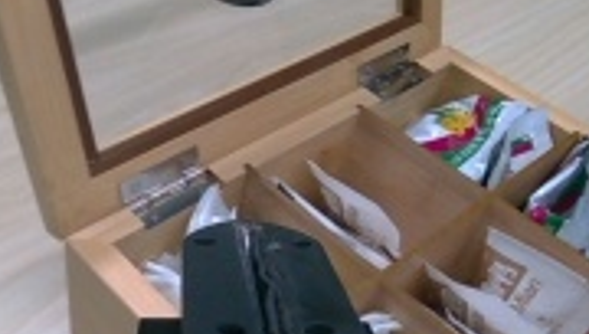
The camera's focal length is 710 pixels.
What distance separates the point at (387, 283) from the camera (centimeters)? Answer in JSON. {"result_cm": 25.6}
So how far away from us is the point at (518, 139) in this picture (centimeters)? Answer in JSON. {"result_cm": 34.2}
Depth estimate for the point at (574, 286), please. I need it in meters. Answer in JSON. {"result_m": 0.278}
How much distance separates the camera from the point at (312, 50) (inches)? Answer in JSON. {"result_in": 12.9}
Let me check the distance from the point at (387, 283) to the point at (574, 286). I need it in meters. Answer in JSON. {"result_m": 0.074}
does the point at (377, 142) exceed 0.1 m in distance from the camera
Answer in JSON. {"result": true}
